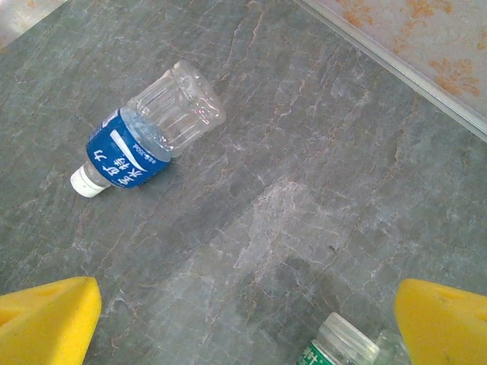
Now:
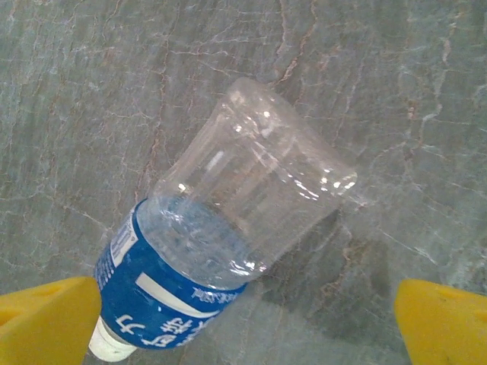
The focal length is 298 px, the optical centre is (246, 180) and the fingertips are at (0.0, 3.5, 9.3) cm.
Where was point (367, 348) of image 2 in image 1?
[217, 221]
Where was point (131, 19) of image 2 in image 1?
[153, 30]
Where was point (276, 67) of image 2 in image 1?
[219, 73]
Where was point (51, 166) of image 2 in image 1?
[79, 94]
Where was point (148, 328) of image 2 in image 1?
[107, 159]
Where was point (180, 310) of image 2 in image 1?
[125, 154]
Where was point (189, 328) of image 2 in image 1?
[127, 169]
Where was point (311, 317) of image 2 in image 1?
[194, 200]
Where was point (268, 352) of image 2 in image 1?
[165, 214]
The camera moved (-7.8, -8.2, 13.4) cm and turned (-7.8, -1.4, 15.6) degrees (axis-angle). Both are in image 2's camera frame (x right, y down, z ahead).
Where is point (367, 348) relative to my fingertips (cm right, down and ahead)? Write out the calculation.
Match in image 1: (217, 221)
Lens distortion: small
With the camera's turn undone = (217, 221) rotated by (7.8, 1.4, -15.6) degrees = (231, 186)
Shift in y = 186 - 348 = -162 px
Pixels from centre = 186 - 180 = 6 px
Depth = (focal length × move down - pixels from centre × move ahead) / shift = (298 × (-8.2) - 6 × 13.4) / (-162) = (-2443.6 - 80.4) / (-162) = -2524 / (-162) = 15.6 cm
Right of the camera = (x - centre x) × depth / focal length = (367 - 246) × 15.6 / 298 = 6.3 cm
Down from the camera = (y - centre y) × depth / focal length = (348 - 180) × 15.6 / 298 = 8.8 cm
Offset = (right, down, depth) - fingertips = (6.3, 8.8, 15.6) - (0.0, 3.5, 9.3) = (6.3, 5.3, 6.3) cm
Between the fingers? no
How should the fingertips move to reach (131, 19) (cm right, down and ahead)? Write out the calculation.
Match in image 1: (153, 30)
Lens distortion: small
With the camera's turn undone = (153, 30) rotated by (7.8, 1.4, -15.6) degrees = (109, 10)
Shift in x = 109 - 131 = -22 px
Pixels from centre = 109 - 246 = -137 px
Depth = (focal length × move right - pixels from centre × move ahead) / shift = (298 × (-7.8) - (-137) × 13.4) / (-22) = (-2324.4 - (-1835.8)) / (-22) = -488.6 / (-22) = 22.2 cm
Right of the camera ≈ -8.7 cm
Down from the camera ≈ -12.1 cm
Offset = (right, down, depth) - fingertips = (-8.7, -12.1, 22.2) - (0.0, 3.5, 9.3) = (-8.7, -15.6, 12.9) cm
Between the fingers? no
